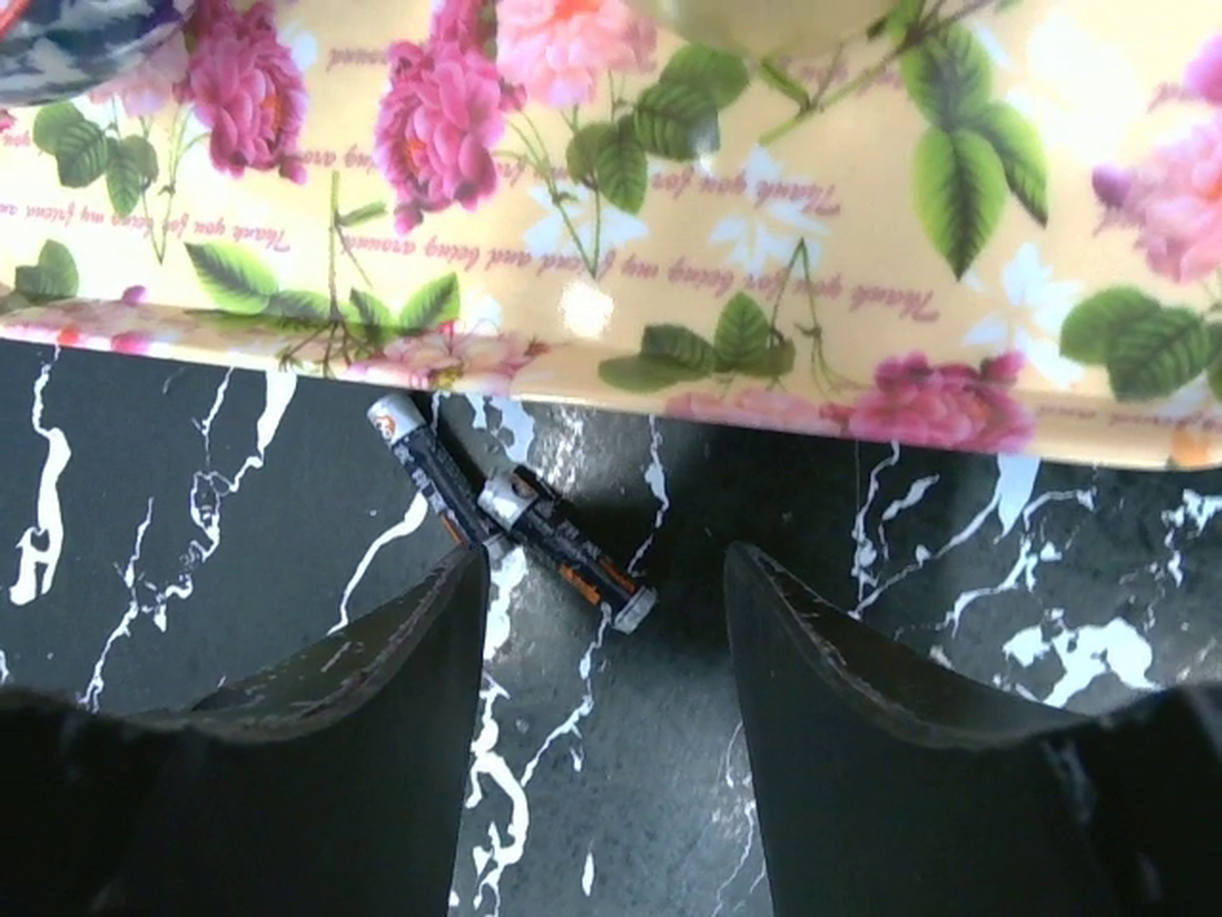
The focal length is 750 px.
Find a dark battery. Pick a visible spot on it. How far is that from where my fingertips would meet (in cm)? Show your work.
Where the fingertips would meet: pixel (609, 564), depth ~ 14.9 cm
Dark battery: pixel (516, 497), depth ~ 15.8 cm
Forward = object depth - fingertip depth = 15.8 - 14.9 = 0.9 cm
Right of the fingertips ~ -2.0 cm
Down from the fingertips ~ -1.3 cm
Total distance = sqrt(forward**2 + right**2 + down**2) = sqrt(0.9**2 + (-2.0)**2 + (-1.3)**2) = 2.5 cm
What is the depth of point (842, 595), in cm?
14.9
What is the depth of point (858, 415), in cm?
12.8
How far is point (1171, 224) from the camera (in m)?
0.12
